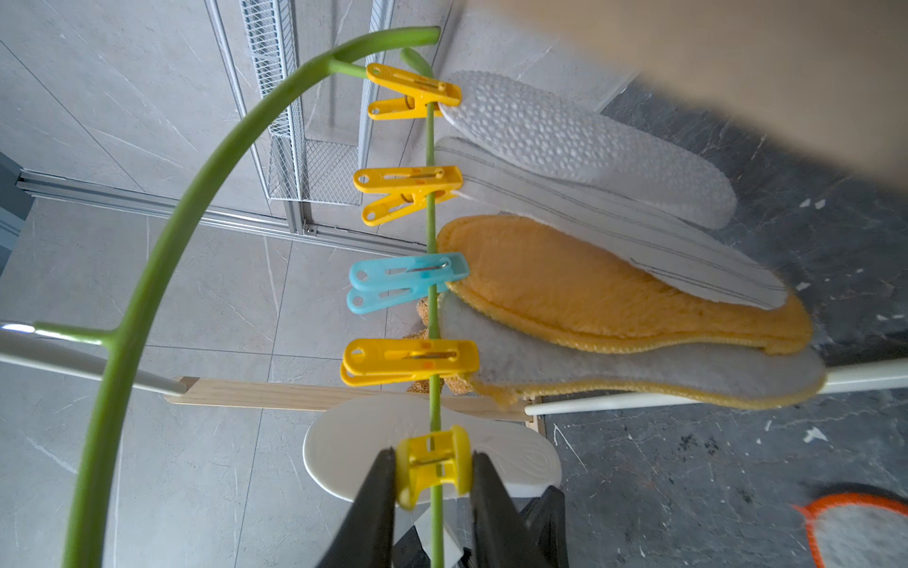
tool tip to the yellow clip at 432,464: 3 mm
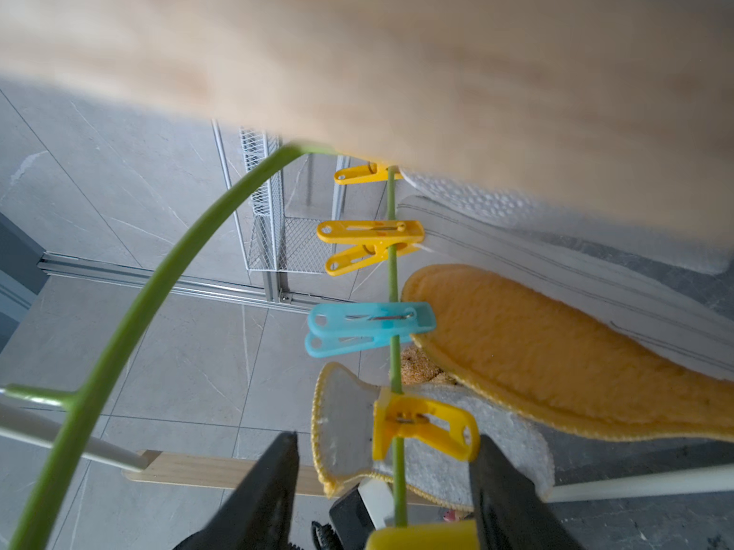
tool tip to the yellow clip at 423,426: 23 mm
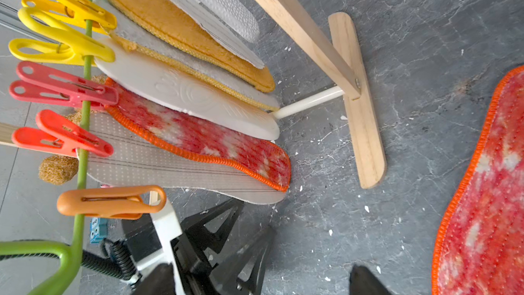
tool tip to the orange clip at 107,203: 111 mm
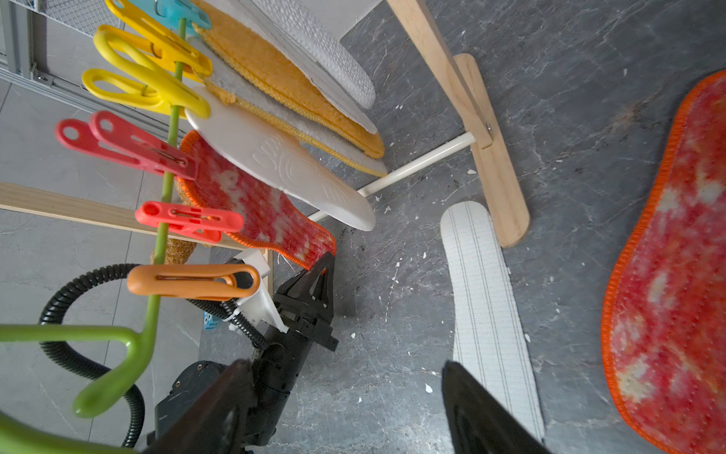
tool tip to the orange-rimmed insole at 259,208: 181 mm
